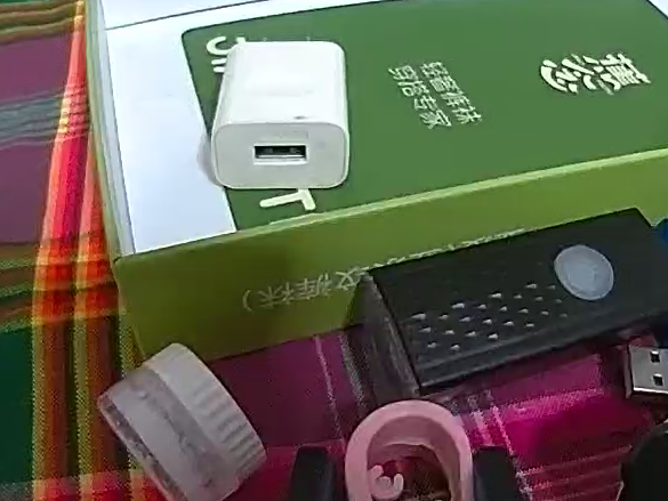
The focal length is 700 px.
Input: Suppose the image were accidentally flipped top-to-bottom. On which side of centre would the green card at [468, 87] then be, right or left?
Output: right
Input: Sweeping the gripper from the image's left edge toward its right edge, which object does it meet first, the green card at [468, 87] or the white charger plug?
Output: the white charger plug
